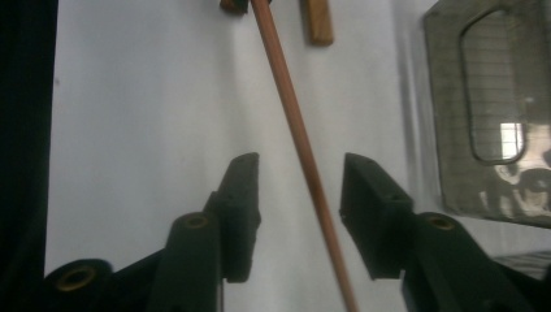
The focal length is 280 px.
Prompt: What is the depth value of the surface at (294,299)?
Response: 6.8 inches

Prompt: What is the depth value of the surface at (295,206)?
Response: 7.0 inches

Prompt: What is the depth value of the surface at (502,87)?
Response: 6.0 inches

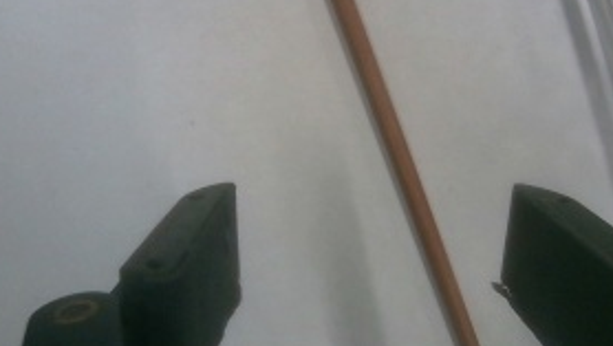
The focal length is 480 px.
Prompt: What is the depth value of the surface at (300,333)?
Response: 6.1 inches

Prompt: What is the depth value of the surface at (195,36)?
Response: 6.6 inches

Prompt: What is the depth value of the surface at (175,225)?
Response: 3.2 inches

